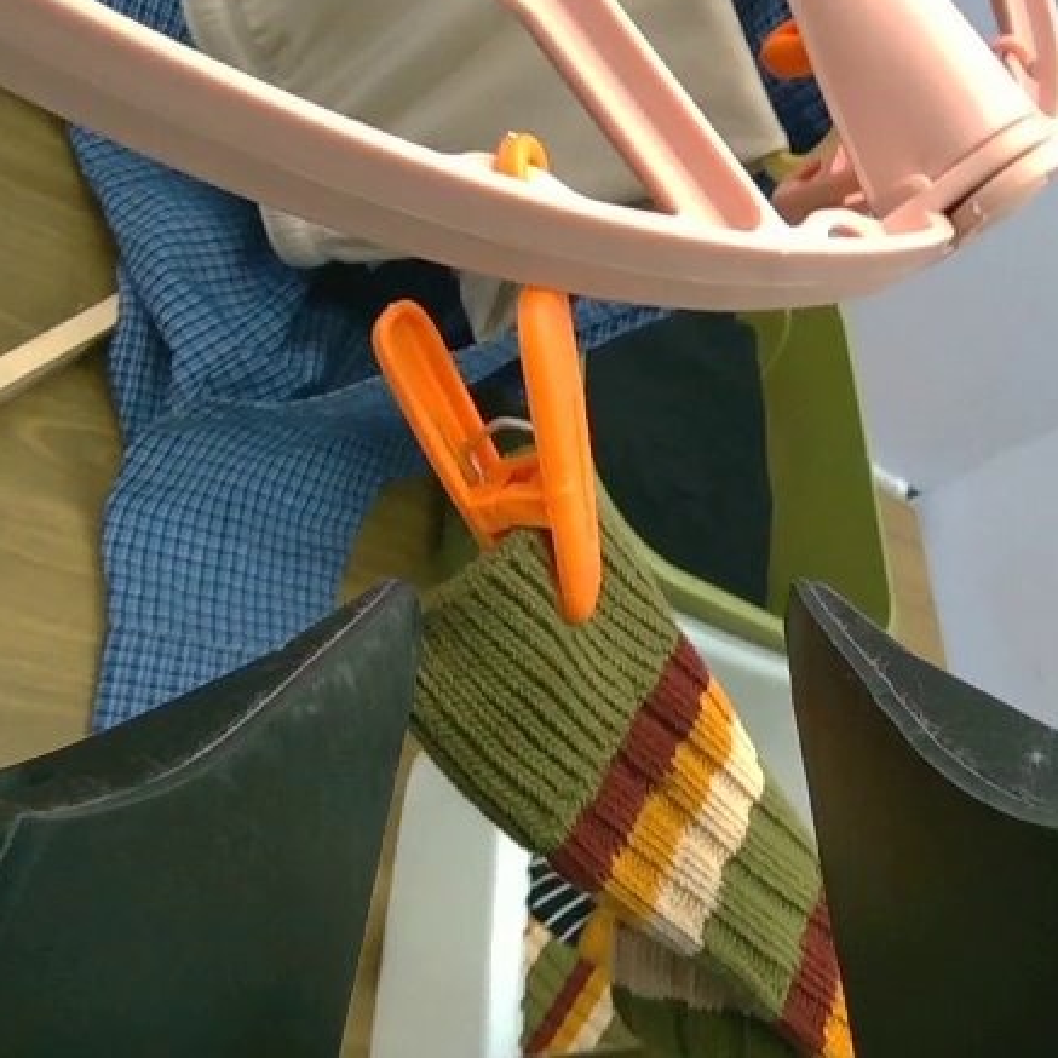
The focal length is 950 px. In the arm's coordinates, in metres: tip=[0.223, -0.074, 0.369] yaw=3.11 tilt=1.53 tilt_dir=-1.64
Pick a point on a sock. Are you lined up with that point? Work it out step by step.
Sock: at (587, 720)
Spot straight below the gripper: (559, 630)
Error right in the image ≈ 0.010 m
Error up in the image ≈ -0.011 m
Image right, in the arm's axes = (cos(yaw), sin(yaw)) = (cos(3.11), sin(3.11)) = (-1.000, 0.032)
Image up, in the arm's axes = (-sin(yaw), cos(yaw)) = (-0.032, -1.000)
Move = error right × image right + error up × image up = 0.010 × (-1.000, 0.032) + (-0.011) × (-0.032, -1.000) = (-0.010, 0.011) m
Goal = tip + move = (0.223, -0.074) + (-0.010, 0.011) = (0.213, -0.063) m
Length of the move = √((-0.010)² + 0.011²) = 0.015 m
Lined up (within 0.02 m)? 0.015 < 0.02, so yes
